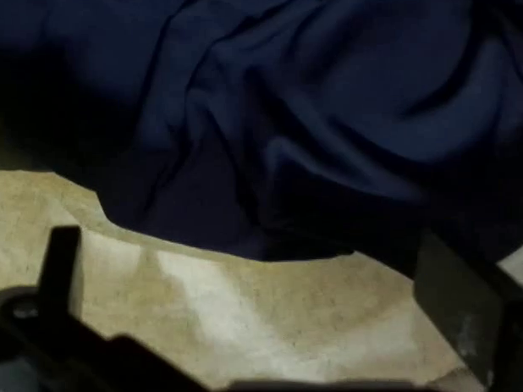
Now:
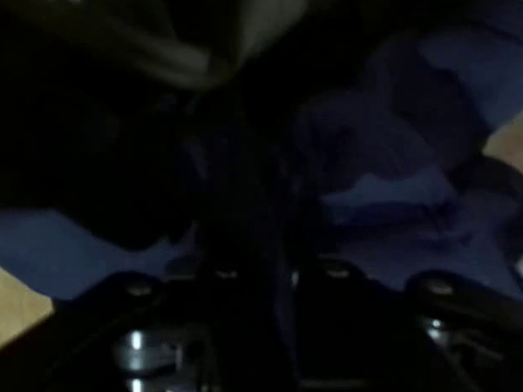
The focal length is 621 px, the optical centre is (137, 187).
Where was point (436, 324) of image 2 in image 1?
on the gripper
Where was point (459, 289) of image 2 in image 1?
on the gripper
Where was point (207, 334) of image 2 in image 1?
on the gripper
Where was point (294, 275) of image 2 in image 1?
on the gripper
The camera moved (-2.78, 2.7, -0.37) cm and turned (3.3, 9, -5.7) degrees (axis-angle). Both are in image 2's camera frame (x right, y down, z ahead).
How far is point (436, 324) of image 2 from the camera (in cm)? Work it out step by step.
In image 1: it moves with the camera, so can't triangulate
Depth by eye ≈ 11.7 cm
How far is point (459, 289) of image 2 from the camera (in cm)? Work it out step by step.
In image 1: it moves with the camera, so can't triangulate
Depth by eye ≈ 12.0 cm
